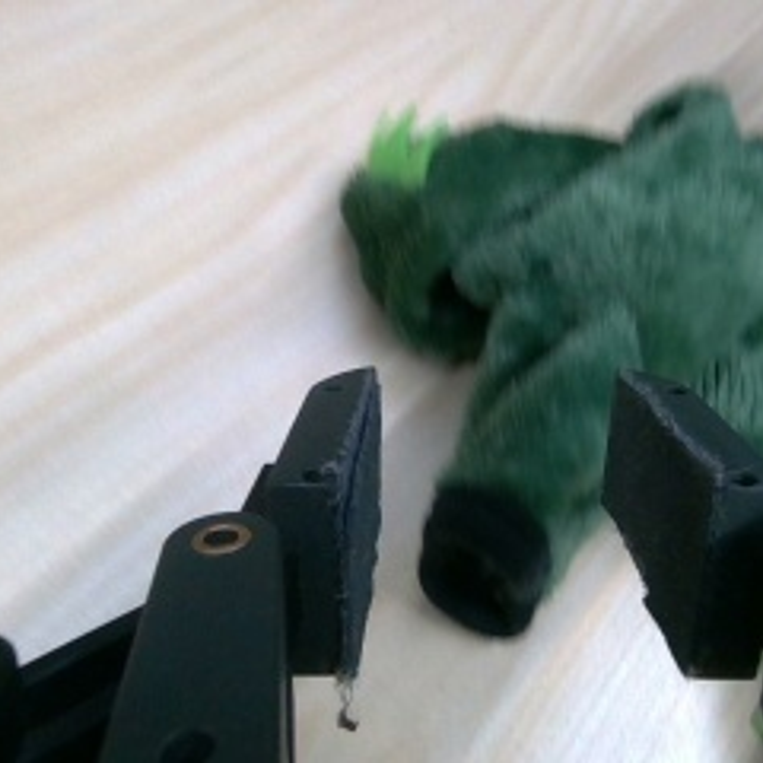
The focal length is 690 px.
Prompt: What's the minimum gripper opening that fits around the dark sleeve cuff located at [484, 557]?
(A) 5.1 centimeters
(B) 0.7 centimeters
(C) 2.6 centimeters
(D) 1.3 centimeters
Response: C

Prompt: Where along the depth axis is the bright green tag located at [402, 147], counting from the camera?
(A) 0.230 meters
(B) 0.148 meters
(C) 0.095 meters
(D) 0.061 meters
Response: A

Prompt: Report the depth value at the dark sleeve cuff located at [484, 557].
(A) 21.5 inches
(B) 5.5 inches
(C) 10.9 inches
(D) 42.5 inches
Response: B

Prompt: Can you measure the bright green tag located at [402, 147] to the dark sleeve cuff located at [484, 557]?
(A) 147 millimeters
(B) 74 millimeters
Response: A

